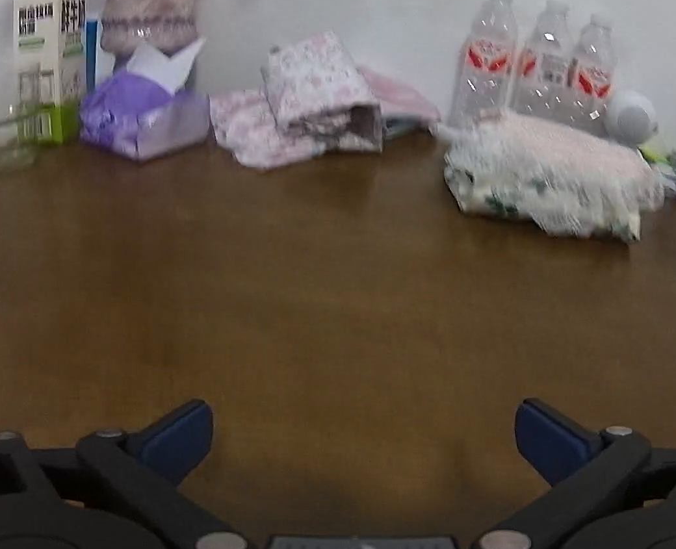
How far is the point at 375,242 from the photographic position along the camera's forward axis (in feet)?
1.199

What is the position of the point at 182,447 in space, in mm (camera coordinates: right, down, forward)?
(-42, 46, 119)

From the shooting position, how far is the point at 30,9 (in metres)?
0.422

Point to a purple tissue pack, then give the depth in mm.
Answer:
(144,121), 455 mm

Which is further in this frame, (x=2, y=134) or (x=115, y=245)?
(x=2, y=134)

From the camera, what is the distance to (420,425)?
0.717 feet

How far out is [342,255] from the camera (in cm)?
34.6

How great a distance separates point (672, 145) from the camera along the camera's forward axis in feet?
2.066

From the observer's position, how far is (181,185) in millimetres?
425

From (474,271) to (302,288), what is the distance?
0.128 m

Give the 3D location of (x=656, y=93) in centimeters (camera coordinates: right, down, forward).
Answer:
(48.5, -28.4, 59.3)

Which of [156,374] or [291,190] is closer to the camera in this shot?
[156,374]

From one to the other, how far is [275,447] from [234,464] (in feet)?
0.066

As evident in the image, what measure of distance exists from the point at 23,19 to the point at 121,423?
0.513m

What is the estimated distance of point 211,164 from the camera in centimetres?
47.3

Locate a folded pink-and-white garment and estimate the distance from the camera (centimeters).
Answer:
[319, 86], 51.2 centimeters

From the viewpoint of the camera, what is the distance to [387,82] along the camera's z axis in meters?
0.626

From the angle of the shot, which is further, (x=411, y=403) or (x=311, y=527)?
(x=411, y=403)

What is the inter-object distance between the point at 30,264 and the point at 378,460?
27.2cm
